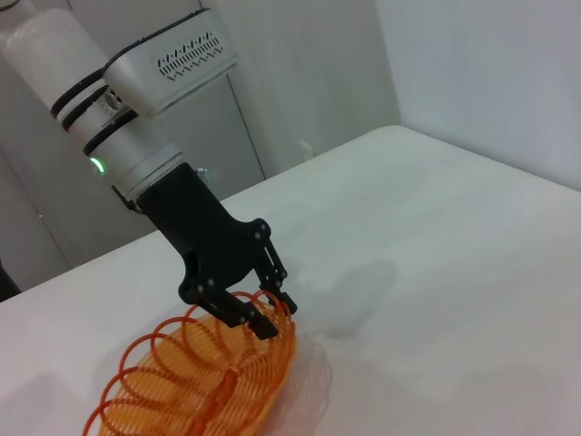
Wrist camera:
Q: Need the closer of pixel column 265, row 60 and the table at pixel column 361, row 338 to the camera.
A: table at pixel column 361, row 338
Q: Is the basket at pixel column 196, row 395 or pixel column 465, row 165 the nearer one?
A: basket at pixel column 196, row 395
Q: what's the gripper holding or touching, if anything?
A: the rim of an orange basket
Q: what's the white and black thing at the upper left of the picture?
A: It's a robot arm with a black gripper on its end.
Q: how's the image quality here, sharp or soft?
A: a bit soft and grainy
